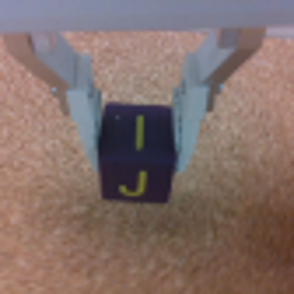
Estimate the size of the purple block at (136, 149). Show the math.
Real span ≈ 5.3 cm
Edges: (136, 106), (136, 201)
Apparent span = 201 − 106 = 95 px
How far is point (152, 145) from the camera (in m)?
0.178
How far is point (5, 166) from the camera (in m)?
0.255
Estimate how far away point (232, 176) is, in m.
0.250
